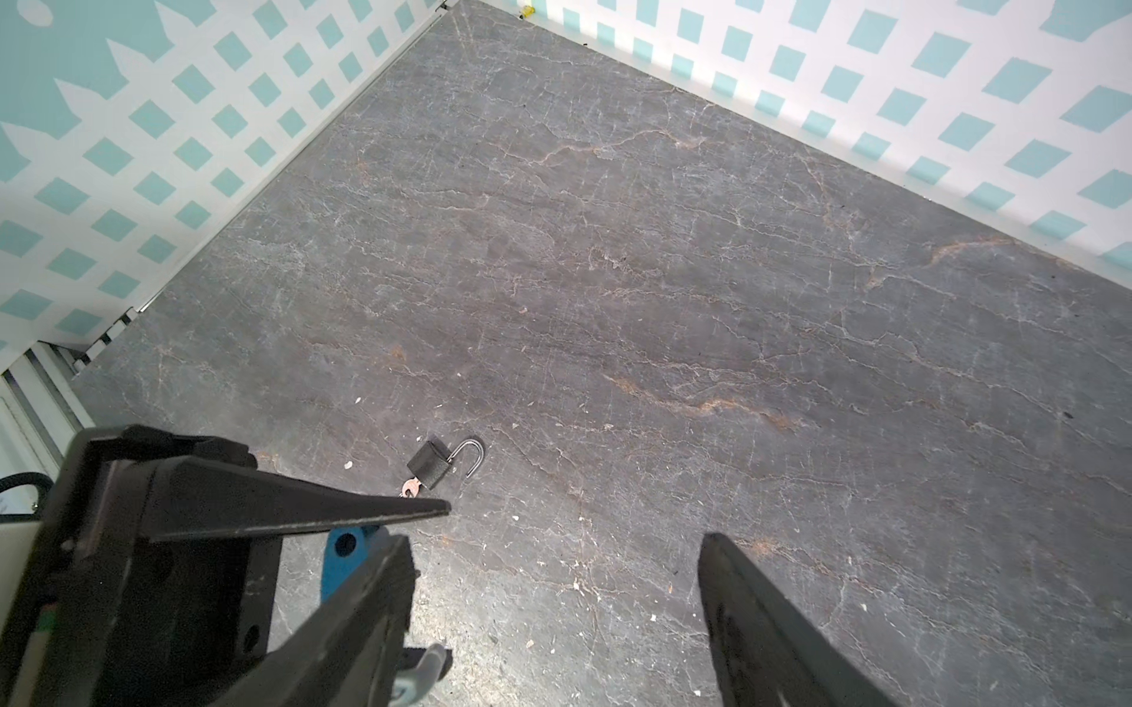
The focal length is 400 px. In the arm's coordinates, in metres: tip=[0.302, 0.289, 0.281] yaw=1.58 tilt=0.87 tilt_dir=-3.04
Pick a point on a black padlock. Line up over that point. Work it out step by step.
Black padlock: at (430, 462)
Where the gripper would land: (586, 528)
Gap right in the image: about -0.143 m
Gap up in the image: about 0.053 m
Image right, in the arm's axes = (cos(yaw), sin(yaw)) = (cos(1.58), sin(1.58)) = (-0.009, 1.000)
Image up, in the arm's axes = (-sin(yaw), cos(yaw)) = (-1.000, -0.009)
Move = gap right * image right + gap up * image up = -0.143 * (-0.009, 1.000) + 0.053 * (-1.000, -0.009) = (-0.052, -0.143) m
New position = tip + move = (0.302, 0.289) + (-0.052, -0.143) = (0.250, 0.146) m
Distance to move = sqrt((-0.052)^2 + (-0.143)^2) = 0.152 m
Lined up before moving (within 0.02 m)? 0.152 >= 0.02, so no
